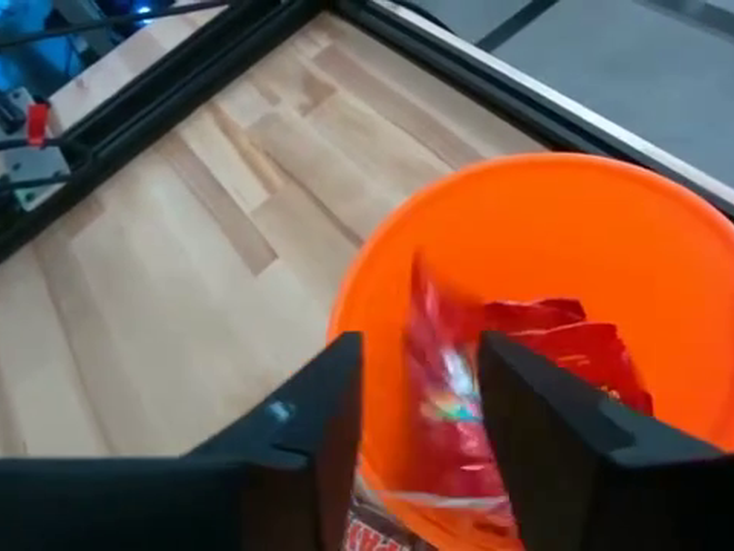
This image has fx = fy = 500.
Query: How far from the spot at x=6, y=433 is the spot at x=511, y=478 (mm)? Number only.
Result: 402
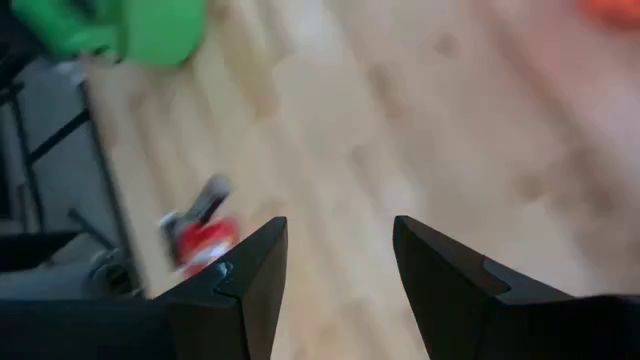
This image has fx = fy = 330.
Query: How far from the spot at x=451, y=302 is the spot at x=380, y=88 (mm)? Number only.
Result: 271
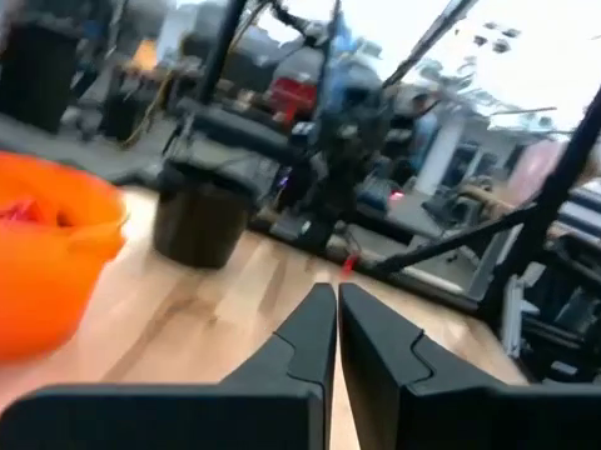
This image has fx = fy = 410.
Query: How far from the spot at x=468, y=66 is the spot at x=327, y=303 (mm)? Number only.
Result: 5075
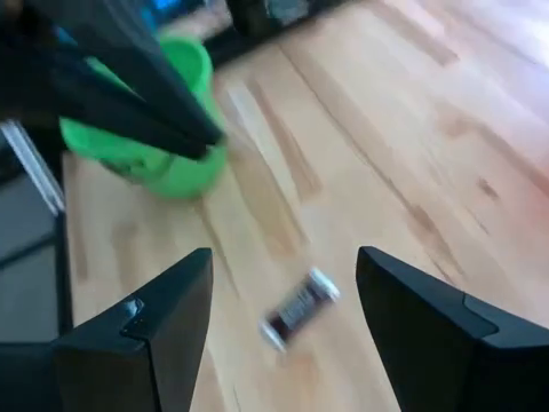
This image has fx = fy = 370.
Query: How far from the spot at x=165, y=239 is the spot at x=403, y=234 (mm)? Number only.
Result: 260
